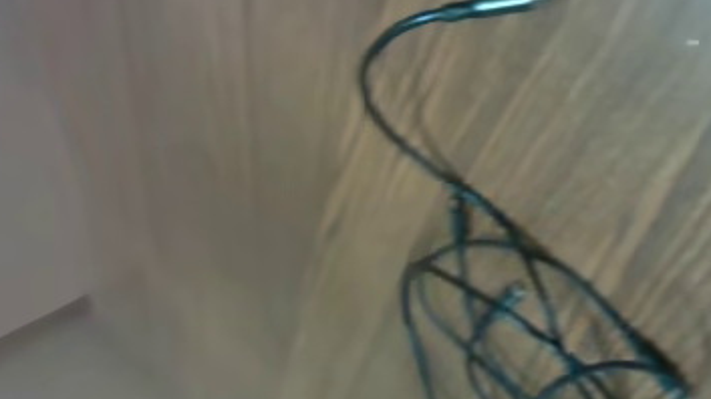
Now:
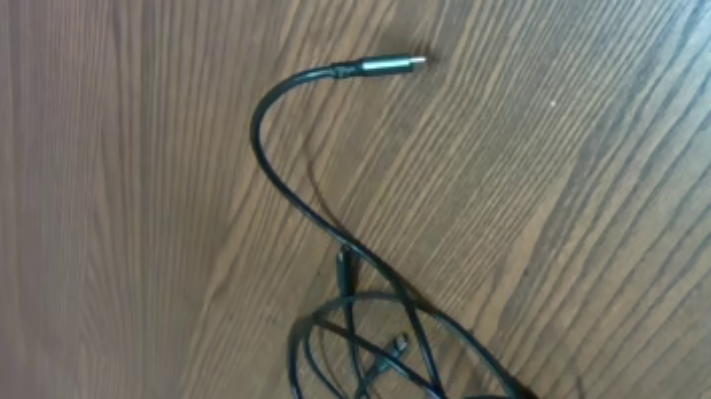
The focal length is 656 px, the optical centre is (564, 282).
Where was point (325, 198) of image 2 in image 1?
[435, 142]
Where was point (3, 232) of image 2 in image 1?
[127, 169]
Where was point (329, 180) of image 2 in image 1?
[439, 123]
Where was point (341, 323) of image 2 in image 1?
[453, 269]
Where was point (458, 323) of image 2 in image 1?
[577, 274]
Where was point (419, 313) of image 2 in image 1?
[536, 262]
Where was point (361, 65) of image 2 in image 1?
[474, 6]
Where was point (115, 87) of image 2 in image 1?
[217, 27]
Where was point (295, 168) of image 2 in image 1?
[403, 111]
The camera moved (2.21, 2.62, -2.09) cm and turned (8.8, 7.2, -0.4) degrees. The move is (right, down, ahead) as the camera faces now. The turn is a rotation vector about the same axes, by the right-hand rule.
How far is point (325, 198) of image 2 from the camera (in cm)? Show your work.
Same point in image 1: (435, 142)
Lens distortion: small
With the camera's turn undone = (435, 142) rotated by (-8.8, -7.2, 0.4) degrees = (351, 241)
Disparity in y = 241 - 198 = 43 px
Pixels from centre = 241 - 282 = -41 px
Depth = (focal length * move down - pixels from centre * move ahead) / disparity = (656 * 2.62 - (-41) * (-2.09)) / 43 = (1718.72 - 85.69) / 43 = 1633.03 / 43 = 38.0 cm
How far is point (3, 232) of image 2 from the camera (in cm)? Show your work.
Same point in image 1: (127, 169)
Lens distortion: too large to triangulate
Estimated depth: about 59.2 cm
